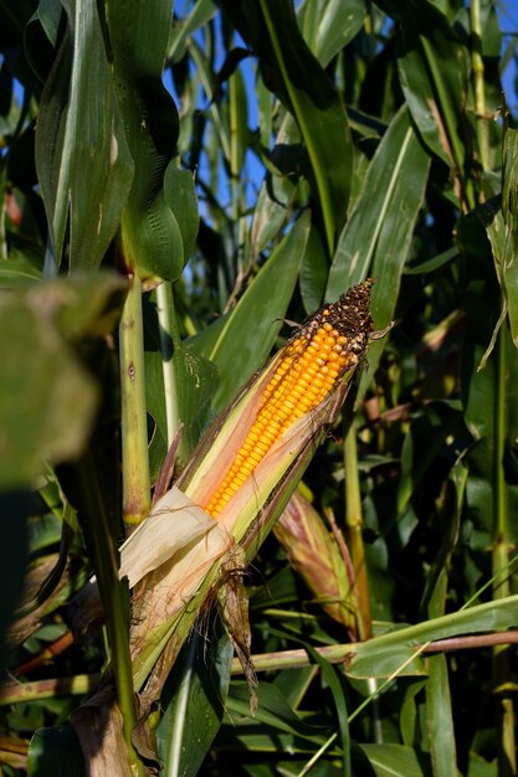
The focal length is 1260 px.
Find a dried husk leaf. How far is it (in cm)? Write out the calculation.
Pixel: (163, 535)
Edges: (119, 576), (196, 505)
Size in pixels = √((196 − 119)² + (576 − 505)²) = 105 px
Actual size ≈ 5.5 cm
Depth = focal length × actual size / size in pixels = 1260 × 5.5 / 105 = 66.0 cm
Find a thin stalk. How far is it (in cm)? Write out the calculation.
Pixel: (111, 597)
Edges: (86, 456), (140, 773)
Size in pixels = √((140 − 86)² + (773 − 456)²) = 322 px
Actual size ≈ 15.1 cm
Depth = focal length × actual size / size in pixels = 1260 × 15.1 / 322 = 59.1 cm
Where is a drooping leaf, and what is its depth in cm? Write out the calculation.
Pixel: (383, 224)
Edges: (365, 382), (408, 112)
Size in pixels = √((408 − 365)² + (382 − 112)²) = 273 px
Actual size ≈ 21.8 cm
Depth = focal length × actual size / size in pixels = 1260 × 21.8 / 273 = 100.6 cm
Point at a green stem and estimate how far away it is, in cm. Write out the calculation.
Pixel: (134, 410)
Edges: (134, 276), (137, 521)
Size in pixels = √((137 − 134)² + (521 − 276)²) = 245 px
Actual size ≈ 13.3 cm
Depth = focal length × actual size / size in pixels = 1260 × 13.3 / 245 = 68.4 cm
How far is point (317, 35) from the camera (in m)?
1.12
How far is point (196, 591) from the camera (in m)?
0.67
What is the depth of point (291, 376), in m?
0.71
